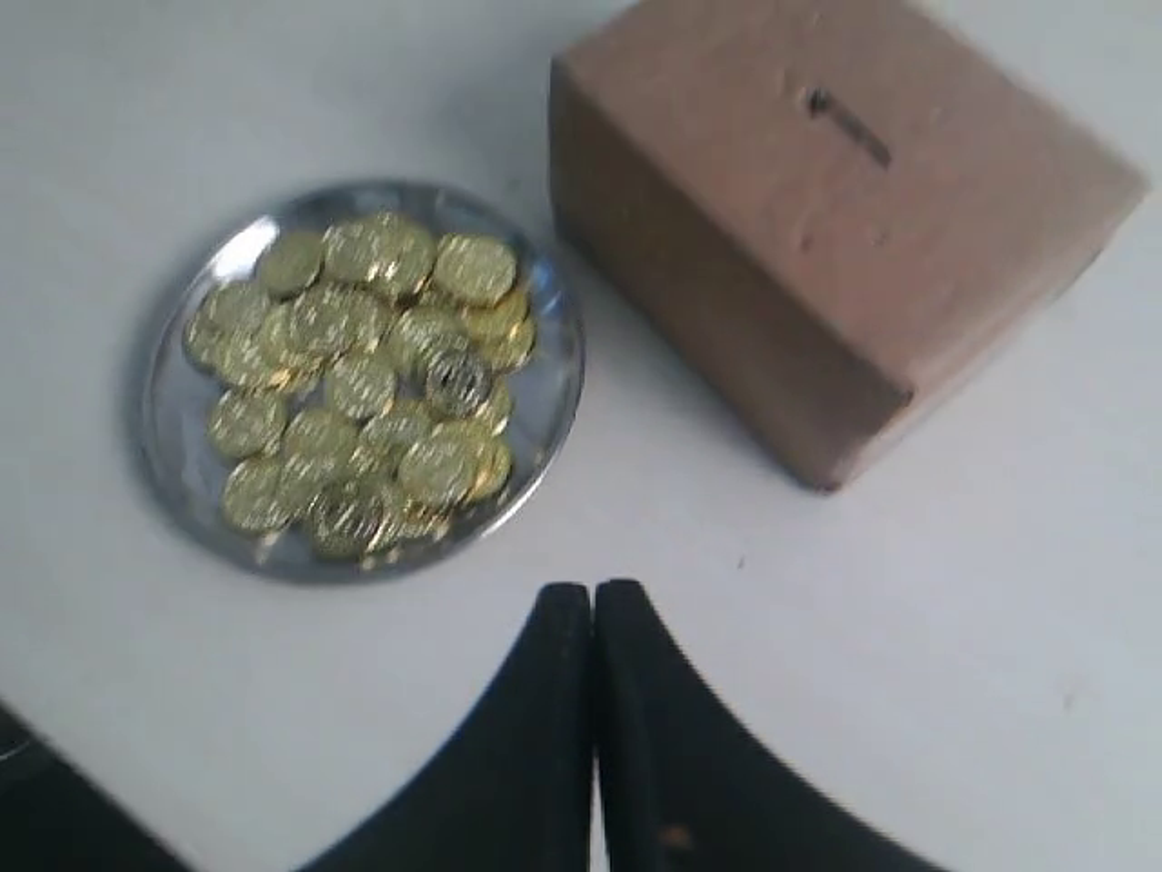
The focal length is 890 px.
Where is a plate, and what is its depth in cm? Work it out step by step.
Position in the image: (187, 473)
Edge pixels: (144, 380), (581, 380)
Apparent size = 581 - 144 = 437 px
Actual size ≈ 19.9 cm
Depth = focal length · actual size / apparent size = 890 · 19.9 / 437 = 40.5 cm
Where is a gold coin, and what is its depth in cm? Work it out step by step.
Position in the image: (474, 271)
Edge pixels: (437, 262), (513, 277)
Apparent size = √((513 - 437)² + (277 - 262)²) = 77 px
Actual size ≈ 3.8 cm
Depth = focal length · actual size / apparent size = 890 · 3.8 / 77 = 43.9 cm
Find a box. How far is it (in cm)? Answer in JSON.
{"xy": [825, 195], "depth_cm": 33.4}
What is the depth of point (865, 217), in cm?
33.0
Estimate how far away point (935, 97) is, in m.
0.35
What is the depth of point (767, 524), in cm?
39.1
